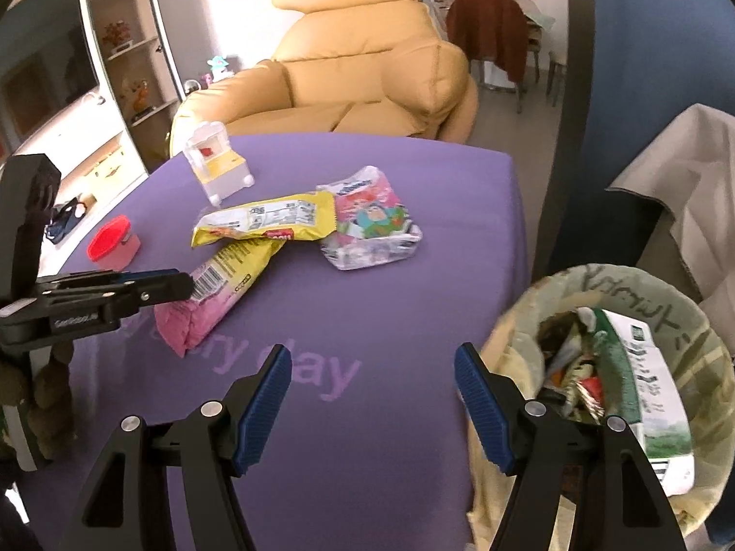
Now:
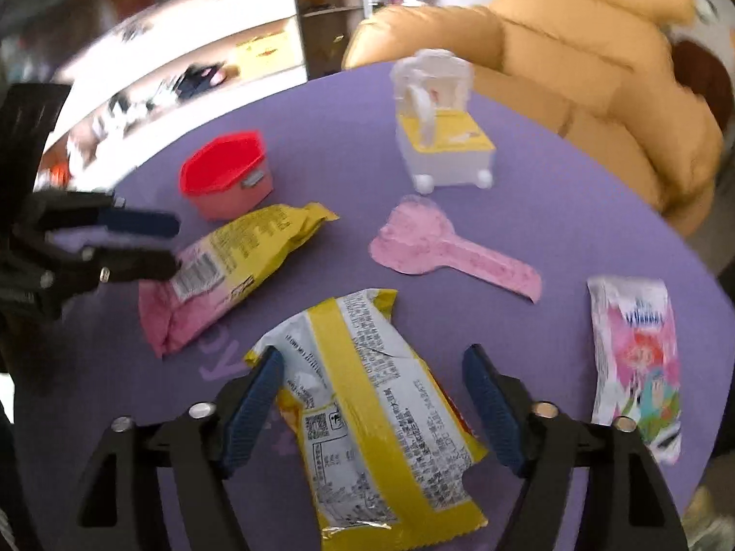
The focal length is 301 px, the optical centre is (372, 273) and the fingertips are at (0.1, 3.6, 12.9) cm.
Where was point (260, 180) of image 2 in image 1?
[130, 237]
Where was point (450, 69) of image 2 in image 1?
[211, 131]
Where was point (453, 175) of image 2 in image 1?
[230, 188]
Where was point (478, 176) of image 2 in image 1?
[244, 181]
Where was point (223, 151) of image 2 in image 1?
[107, 233]
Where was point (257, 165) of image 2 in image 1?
[128, 230]
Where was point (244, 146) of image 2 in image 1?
[118, 225]
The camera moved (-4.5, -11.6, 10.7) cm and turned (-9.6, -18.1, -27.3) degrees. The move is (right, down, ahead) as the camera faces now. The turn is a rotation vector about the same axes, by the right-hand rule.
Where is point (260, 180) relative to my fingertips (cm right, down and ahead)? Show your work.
Match in image 1: (130, 237)
Lens distortion: too large to triangulate
Estimated depth ~ 17.3 cm
Right of the camera ~ -7.0 cm
Down from the camera ~ -5.9 cm
Offset = (right, down, depth) - fingertips = (-7.0, -5.9, 17.3) - (0.1, 3.6, 12.9) = (-7.1, -9.5, 4.4) cm
Between the fingers? no
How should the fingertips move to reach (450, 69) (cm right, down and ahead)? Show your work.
Match in image 1: (211, 131)
Lens distortion: too large to triangulate
Estimated depth ~ 16.6 cm
Right of the camera ~ 5.4 cm
Down from the camera ~ -14.0 cm
Offset = (right, down, depth) - fingertips = (5.4, -14.0, 16.6) - (0.1, 3.6, 12.9) = (5.3, -17.6, 3.7) cm
Between the fingers? no
